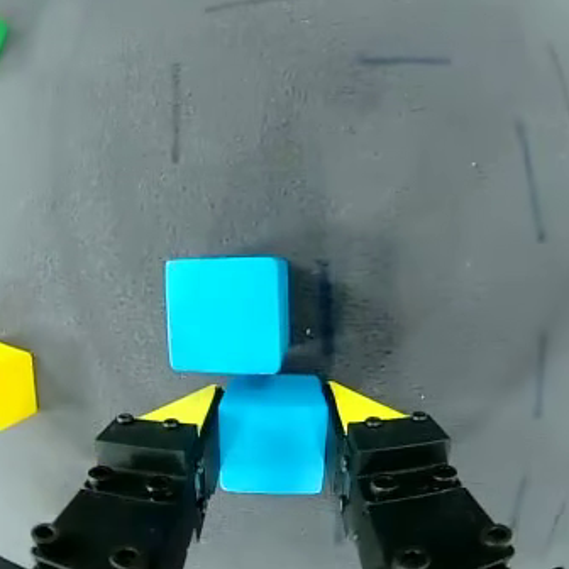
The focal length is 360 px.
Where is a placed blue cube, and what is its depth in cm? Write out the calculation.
Location: (227, 314)
Edge pixels: (227, 258), (227, 375)
Size in the image = 375 - 258 = 117 px
Real size ≈ 3.0 cm
Depth = focal length * real size / size in the image = 360 * 3.0 / 117 = 9.2 cm
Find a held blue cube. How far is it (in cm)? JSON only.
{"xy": [273, 437], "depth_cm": 8.5}
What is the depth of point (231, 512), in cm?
11.8
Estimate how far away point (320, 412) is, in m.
0.087
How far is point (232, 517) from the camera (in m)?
0.117
